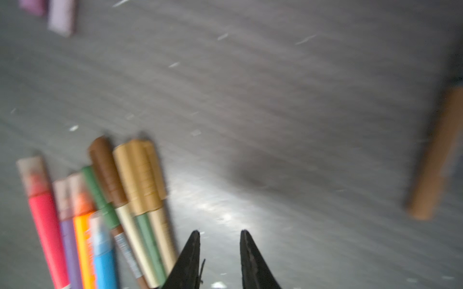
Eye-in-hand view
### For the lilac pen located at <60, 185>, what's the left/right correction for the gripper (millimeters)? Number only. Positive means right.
-148

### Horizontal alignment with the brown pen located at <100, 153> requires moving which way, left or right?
left

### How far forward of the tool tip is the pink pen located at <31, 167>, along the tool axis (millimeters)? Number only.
71

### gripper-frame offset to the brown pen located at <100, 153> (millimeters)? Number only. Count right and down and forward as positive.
[-101, -20, 60]

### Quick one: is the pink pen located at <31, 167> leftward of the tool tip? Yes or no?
Yes.

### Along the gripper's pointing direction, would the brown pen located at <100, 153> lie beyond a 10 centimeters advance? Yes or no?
No.

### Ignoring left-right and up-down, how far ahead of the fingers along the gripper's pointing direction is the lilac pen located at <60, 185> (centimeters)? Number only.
5.9

